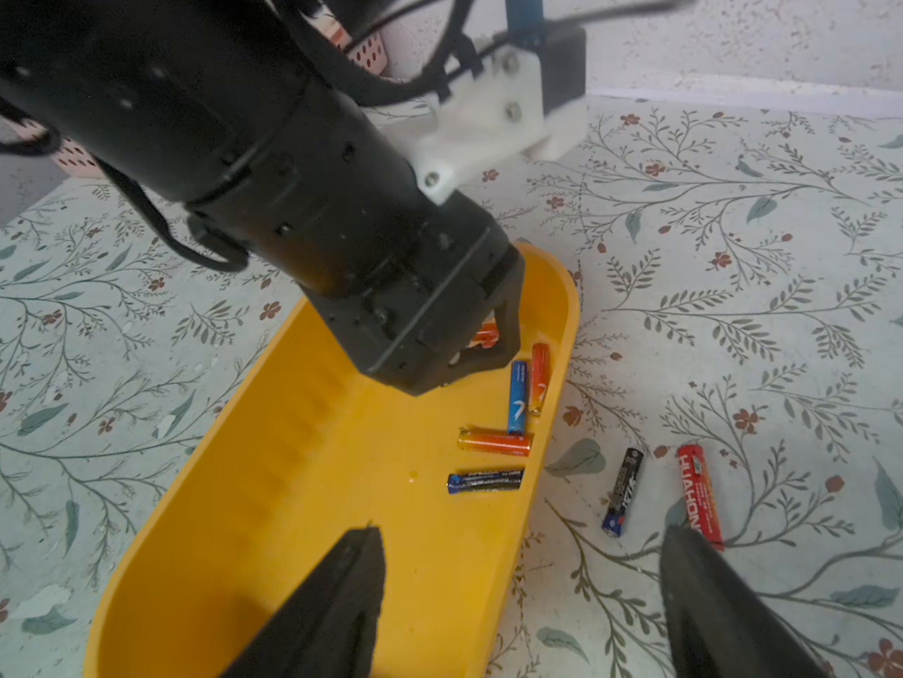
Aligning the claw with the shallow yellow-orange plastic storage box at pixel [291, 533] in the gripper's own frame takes 12.9 centimeters to the left and 14.0 centimeters down.
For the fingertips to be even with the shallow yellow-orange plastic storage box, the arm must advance 11.3 centimeters.
